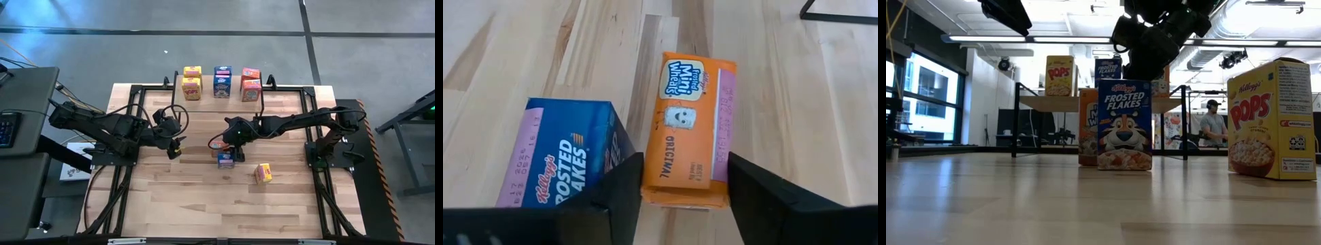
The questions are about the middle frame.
<question>Jaw opening for the orange box at pixel (689, 129) in cm? Format: JSON</question>
<answer>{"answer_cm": 3.6}</answer>
<question>What's the end-to-end length of the orange box at pixel (689, 129) in cm? Format: JSON</question>
<answer>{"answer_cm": 7.1}</answer>
<question>depth of the orange box at pixel (689, 129)
[cm] Format: JSON</question>
<answer>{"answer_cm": 9.6}</answer>
